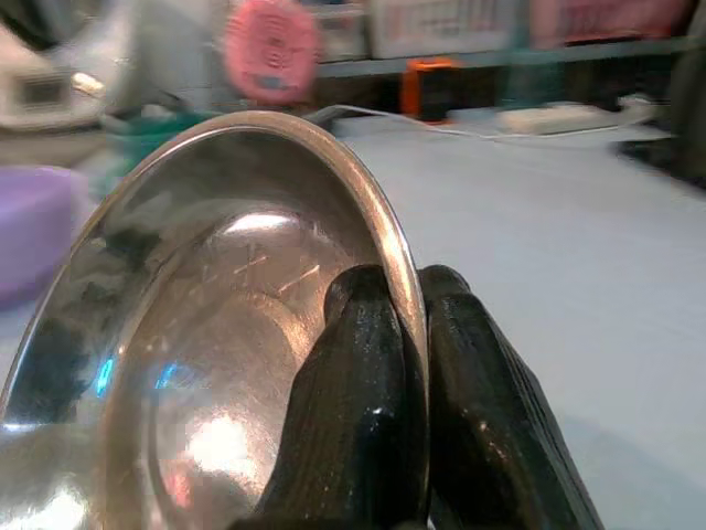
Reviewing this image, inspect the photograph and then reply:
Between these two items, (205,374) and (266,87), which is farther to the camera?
(266,87)

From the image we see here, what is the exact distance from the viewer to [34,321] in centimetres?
15.2

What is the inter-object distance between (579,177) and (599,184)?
0.025 m

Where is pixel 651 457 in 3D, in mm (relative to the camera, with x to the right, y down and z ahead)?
(111, 74, 167)

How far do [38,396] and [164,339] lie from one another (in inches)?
1.73

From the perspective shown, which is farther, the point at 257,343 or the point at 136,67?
the point at 136,67

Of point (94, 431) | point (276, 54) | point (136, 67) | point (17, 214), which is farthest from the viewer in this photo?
point (136, 67)

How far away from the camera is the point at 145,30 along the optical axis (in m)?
0.883

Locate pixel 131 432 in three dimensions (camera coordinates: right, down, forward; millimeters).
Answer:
(-77, 60, 154)

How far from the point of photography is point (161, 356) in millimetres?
160

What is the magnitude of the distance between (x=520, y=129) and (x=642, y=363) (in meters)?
0.441

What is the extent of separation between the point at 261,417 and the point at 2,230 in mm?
210

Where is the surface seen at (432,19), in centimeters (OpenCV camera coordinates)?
(12.3, -37.1, 69.6)

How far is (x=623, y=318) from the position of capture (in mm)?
241

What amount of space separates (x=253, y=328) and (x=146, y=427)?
0.055m

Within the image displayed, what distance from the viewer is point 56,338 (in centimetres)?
15.5

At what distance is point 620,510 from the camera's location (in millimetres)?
150

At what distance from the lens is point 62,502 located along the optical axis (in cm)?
14.3

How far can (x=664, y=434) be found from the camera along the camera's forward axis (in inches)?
6.90

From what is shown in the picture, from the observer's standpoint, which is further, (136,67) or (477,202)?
(136,67)

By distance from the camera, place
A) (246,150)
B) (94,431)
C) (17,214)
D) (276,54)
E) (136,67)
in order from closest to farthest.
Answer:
(246,150) → (94,431) → (17,214) → (276,54) → (136,67)

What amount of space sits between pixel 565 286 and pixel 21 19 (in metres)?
0.921

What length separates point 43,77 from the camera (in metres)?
0.764
